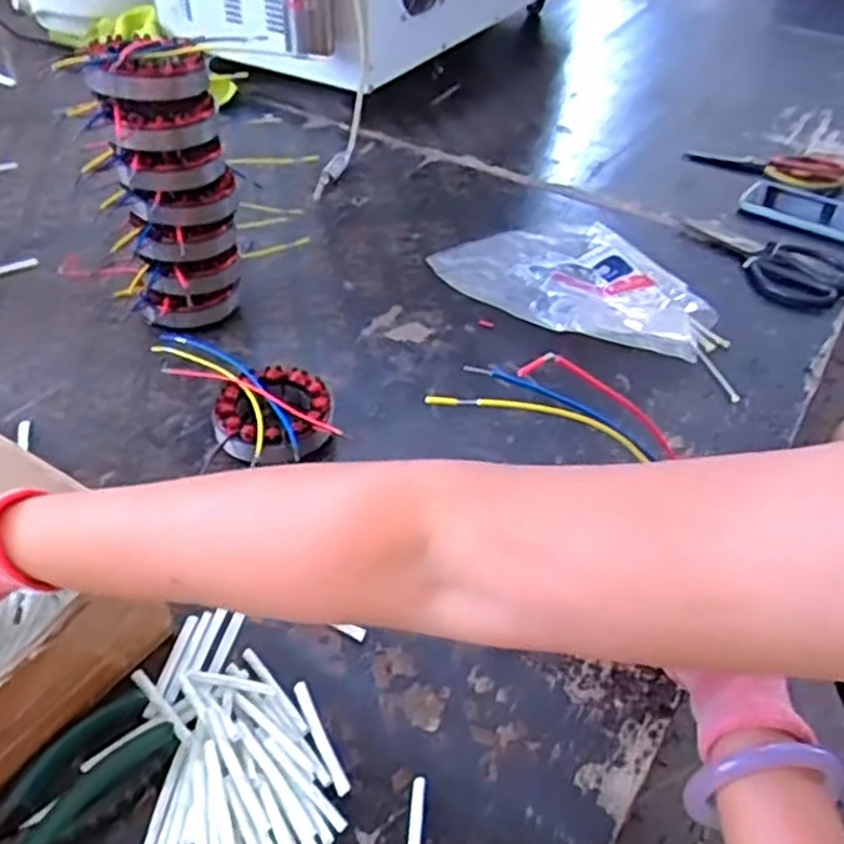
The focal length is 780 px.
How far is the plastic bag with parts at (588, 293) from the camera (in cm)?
73.4
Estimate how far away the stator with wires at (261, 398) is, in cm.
60.9
